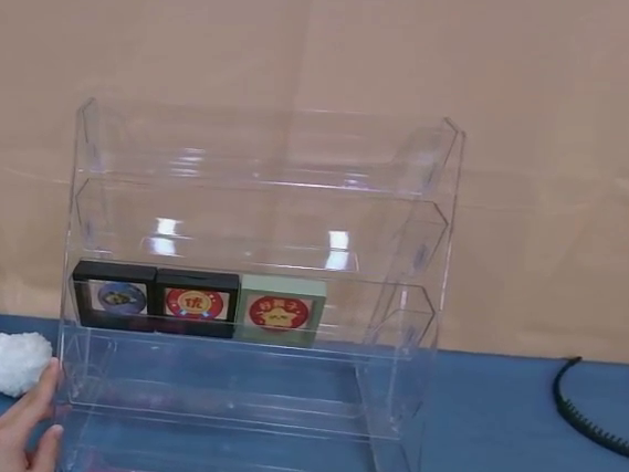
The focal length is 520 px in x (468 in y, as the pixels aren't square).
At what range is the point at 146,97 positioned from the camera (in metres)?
0.477

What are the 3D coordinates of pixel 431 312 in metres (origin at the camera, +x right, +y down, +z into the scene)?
(0.092, 0.071, 0.460)

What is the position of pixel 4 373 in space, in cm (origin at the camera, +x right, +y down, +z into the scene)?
(-32.8, 16.3, 49.5)

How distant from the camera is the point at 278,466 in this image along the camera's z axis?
50.7 cm

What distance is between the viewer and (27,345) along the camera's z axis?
1.642ft

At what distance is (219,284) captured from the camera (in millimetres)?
432

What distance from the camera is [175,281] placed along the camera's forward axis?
0.423 meters

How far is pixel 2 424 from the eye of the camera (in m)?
0.345

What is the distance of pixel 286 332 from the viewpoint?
47.5 cm

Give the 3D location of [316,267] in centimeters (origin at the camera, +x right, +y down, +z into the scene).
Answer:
(0.2, 4.0, 60.7)

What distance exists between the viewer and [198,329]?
0.468 m

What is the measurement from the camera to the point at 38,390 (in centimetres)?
37.9
